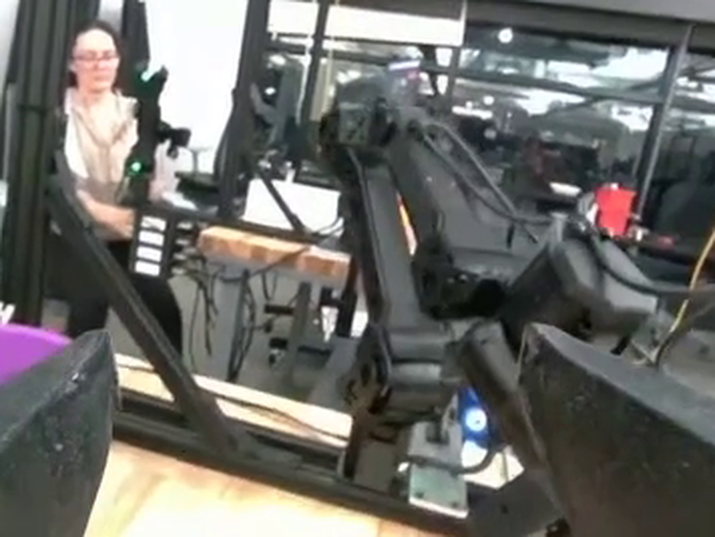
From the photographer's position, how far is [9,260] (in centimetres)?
56.8

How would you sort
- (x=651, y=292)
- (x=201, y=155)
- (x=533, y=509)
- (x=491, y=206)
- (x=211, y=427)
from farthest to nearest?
(x=201, y=155) > (x=211, y=427) > (x=491, y=206) > (x=651, y=292) > (x=533, y=509)

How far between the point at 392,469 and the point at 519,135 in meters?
3.865

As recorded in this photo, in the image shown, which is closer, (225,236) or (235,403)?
(235,403)

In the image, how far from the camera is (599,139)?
13.550ft

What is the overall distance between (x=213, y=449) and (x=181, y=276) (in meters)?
1.238

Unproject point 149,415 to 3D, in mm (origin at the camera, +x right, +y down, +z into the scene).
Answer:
(-209, 146, 633)

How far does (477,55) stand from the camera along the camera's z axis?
4162 millimetres

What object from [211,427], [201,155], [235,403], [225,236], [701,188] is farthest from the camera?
[701,188]

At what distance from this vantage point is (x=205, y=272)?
5.717ft

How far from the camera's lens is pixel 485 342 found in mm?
445

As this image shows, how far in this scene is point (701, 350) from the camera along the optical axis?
433.1 cm

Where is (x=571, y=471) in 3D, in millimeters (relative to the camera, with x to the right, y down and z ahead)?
(29, 28, 97)

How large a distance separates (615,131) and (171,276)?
10.610 ft

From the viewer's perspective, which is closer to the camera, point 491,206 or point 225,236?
point 491,206

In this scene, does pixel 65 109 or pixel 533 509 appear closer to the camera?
pixel 533 509

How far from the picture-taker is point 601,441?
0.089 meters

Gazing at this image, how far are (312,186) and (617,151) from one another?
289.2cm

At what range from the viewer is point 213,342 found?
69.68 inches

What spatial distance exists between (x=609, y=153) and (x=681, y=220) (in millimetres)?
554

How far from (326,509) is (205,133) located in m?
1.633

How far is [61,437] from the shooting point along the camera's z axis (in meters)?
0.079

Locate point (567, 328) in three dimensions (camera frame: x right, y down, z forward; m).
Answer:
(0.120, 0.035, 0.399)
